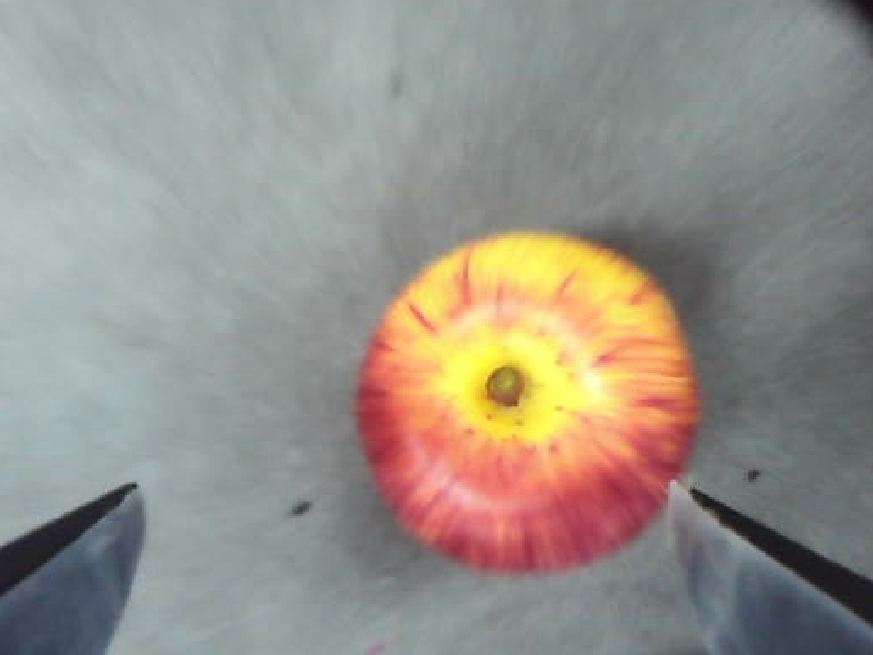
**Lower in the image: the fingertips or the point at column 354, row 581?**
the point at column 354, row 581

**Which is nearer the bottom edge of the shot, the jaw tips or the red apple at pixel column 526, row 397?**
the jaw tips

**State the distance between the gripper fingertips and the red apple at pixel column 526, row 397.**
2.9 centimetres

